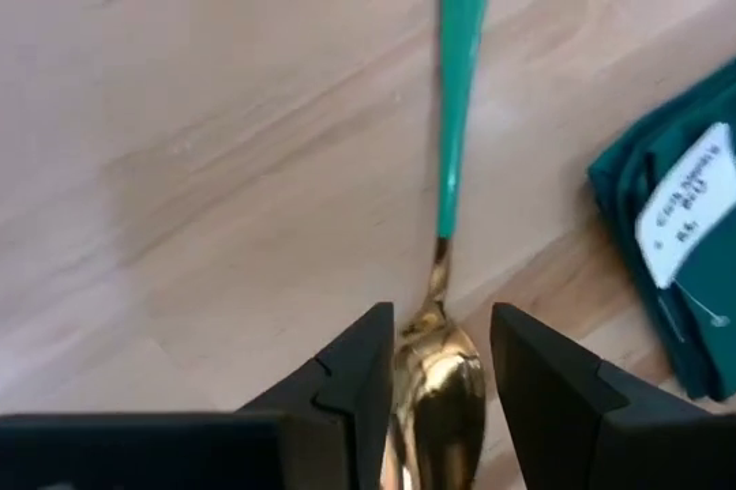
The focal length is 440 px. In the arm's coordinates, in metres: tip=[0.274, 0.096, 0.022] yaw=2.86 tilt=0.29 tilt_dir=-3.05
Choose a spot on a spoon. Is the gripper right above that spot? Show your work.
Spoon: at (439, 388)
Spot straight below the gripper: (412, 281)
Offset right in the image ≈ 0.003 m
Offset up in the image ≈ -0.028 m
Image right, in the arm's axes = (cos(yaw), sin(yaw)) = (cos(2.86), sin(2.86)) = (-0.961, 0.278)
Image up, in the arm's axes = (-sin(yaw), cos(yaw)) = (-0.278, -0.961)
Move = offset right × image right + offset up × image up = 0.003 × (-0.961, 0.278) + (-0.028) × (-0.278, -0.961) = (0.005, 0.028) m
Target = tip + move = (0.274, 0.096) + (0.005, 0.028) = (0.279, 0.124) m
Distance to move = √(0.005² + 0.028²) = 0.028 m
Lined up (within 0.02 m)? 0.028 ≥ 0.02, so no
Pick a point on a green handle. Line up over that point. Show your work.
Green handle: at (454, 55)
Spot straight below the gripper: (412, 281)
Offset right in the image ≈ 0.012 m
Offset up in the image ≈ 0.069 m
Image right, in the arm's axes = (cos(yaw), sin(yaw)) = (cos(2.86), sin(2.86)) = (-0.961, 0.278)
Image up, in the arm's axes = (-sin(yaw), cos(yaw)) = (-0.278, -0.961)
Move = offset right × image right + offset up × image up = 0.012 × (-0.961, 0.278) + 0.069 × (-0.278, -0.961) = (-0.031, -0.063) m
Target = tip + move = (0.274, 0.096) + (-0.031, -0.063) = (0.243, 0.033) m
Distance to move = √((-0.031)² + (-0.063)²) = 0.070 m
Lined up before the move (within 0.02 m)? 0.070 ≥ 0.02, so no
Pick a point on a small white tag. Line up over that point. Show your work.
Small white tag: at (697, 196)
Spot straight below the gripper: (412, 281)
Offset right in the image ≈ 0.098 m
Offset up in the image ≈ 0.026 m
Image right, in the arm's axes = (cos(yaw), sin(yaw)) = (cos(2.86), sin(2.86)) = (-0.961, 0.278)
Image up, in the arm's axes = (-sin(yaw), cos(yaw)) = (-0.278, -0.961)
Move = offset right × image right + offset up × image up = 0.098 × (-0.961, 0.278) + 0.026 × (-0.278, -0.961) = (-0.101, 0.002) m
Target = tip + move = (0.274, 0.096) + (-0.101, 0.002) = (0.173, 0.098) m
Distance to move = √((-0.101)² + 0.002²) = 0.101 m
Lined up before the move (within 0.02 m)? 0.101 ≥ 0.02, so no
